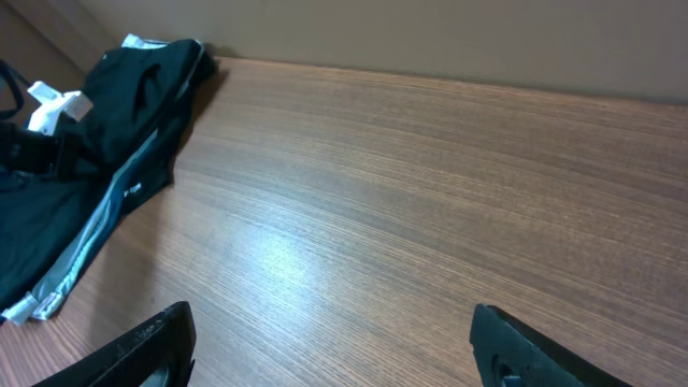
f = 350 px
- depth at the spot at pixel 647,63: 33.1 cm
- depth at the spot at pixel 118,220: 53.0 cm
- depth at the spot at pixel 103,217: 51.7 cm
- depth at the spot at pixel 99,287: 47.3 cm
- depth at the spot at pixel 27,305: 47.2 cm
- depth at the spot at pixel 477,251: 33.9 cm
